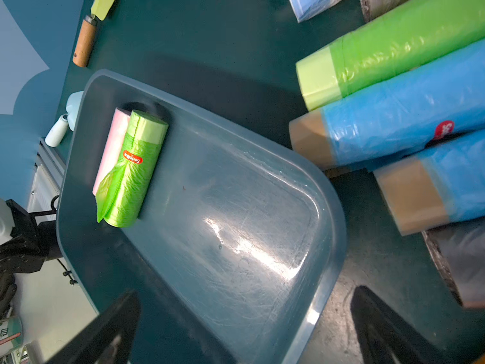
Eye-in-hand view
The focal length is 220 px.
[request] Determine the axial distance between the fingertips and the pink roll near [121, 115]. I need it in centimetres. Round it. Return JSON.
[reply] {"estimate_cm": 24}
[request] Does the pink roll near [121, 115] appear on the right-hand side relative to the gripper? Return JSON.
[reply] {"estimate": false}
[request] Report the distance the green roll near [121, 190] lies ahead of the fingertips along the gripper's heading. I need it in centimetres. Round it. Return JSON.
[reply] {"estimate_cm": 19}
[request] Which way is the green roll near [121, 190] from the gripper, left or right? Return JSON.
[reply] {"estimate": "left"}
